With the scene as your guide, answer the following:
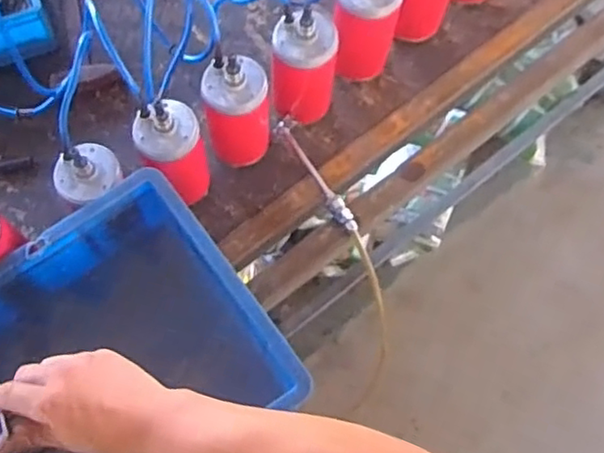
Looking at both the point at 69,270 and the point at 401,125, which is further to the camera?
the point at 401,125

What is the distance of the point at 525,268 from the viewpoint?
5.075 feet

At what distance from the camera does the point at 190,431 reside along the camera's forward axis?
44.9 centimetres

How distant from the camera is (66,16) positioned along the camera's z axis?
2.906ft

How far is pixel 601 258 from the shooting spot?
154.3cm

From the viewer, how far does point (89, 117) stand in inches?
31.69

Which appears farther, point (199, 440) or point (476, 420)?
point (476, 420)

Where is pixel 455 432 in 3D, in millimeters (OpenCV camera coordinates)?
(345, 472, 1431)

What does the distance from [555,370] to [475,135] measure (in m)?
0.85

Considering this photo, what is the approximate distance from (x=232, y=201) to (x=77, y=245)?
0.727 feet

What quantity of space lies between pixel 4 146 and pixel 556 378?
1.28m

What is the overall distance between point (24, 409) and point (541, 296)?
4.342 ft

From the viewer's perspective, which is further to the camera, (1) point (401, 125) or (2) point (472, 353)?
(2) point (472, 353)

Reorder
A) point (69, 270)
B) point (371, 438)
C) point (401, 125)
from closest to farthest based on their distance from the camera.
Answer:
point (371, 438) → point (69, 270) → point (401, 125)

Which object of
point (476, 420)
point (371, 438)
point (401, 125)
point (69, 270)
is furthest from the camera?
point (476, 420)

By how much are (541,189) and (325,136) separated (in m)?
0.95

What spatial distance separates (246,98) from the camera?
0.69 metres

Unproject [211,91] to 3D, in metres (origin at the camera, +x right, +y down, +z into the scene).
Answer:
(-0.104, -0.152, 0.691)

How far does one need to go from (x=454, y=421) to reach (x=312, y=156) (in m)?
0.89

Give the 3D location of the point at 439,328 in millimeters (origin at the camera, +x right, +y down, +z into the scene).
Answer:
(321, 244, 1503)

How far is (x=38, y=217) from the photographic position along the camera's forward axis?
30.37 inches

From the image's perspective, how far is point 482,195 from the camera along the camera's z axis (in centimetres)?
162.8

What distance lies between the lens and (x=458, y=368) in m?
1.48
